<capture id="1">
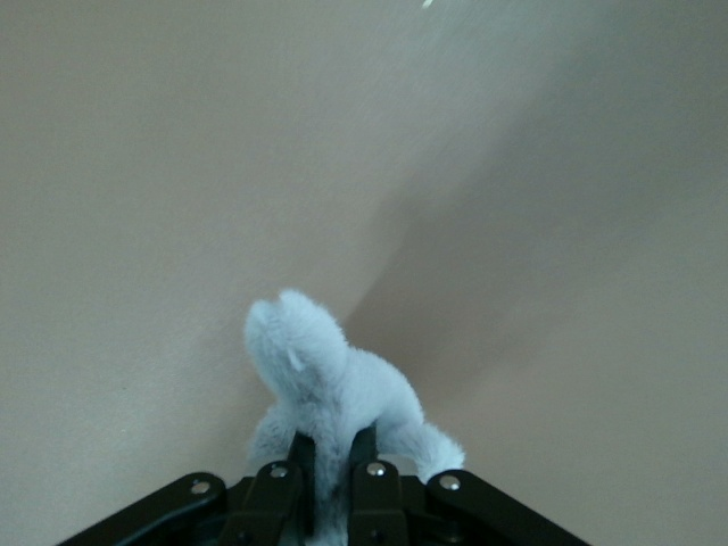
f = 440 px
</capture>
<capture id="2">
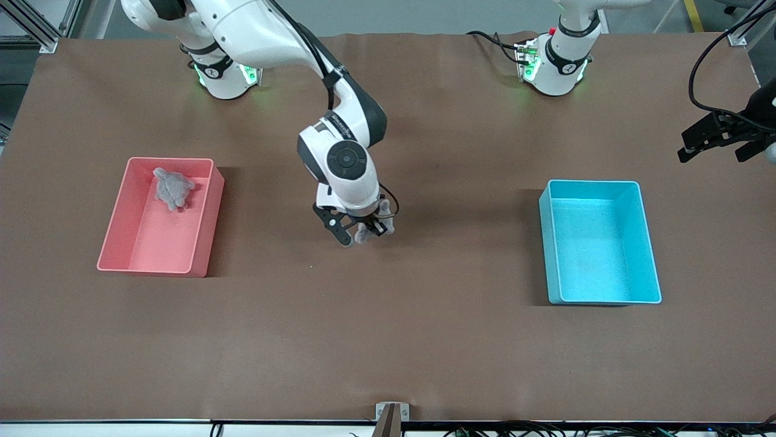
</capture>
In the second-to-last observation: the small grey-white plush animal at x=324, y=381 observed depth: 138 mm
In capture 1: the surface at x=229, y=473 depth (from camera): 256 mm
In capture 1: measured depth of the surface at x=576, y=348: 245 mm
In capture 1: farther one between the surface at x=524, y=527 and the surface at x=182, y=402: the surface at x=182, y=402
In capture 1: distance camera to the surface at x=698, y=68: 222 mm
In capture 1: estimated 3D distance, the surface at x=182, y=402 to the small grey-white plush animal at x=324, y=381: 150 mm
